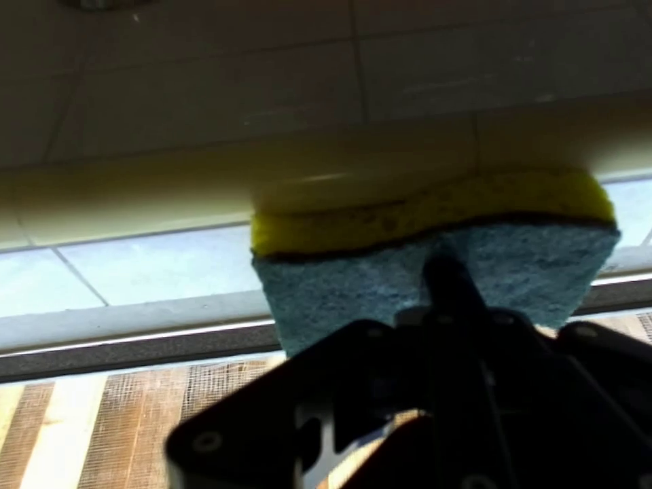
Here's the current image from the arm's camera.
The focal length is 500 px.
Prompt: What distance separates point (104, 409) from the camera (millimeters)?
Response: 1602 mm

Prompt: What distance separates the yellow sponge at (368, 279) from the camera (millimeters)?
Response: 164 mm

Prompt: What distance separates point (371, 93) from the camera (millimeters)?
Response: 173 mm

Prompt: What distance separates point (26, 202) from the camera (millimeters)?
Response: 167 mm

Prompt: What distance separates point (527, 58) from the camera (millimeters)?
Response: 174 mm

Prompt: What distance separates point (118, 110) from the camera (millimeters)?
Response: 183 mm

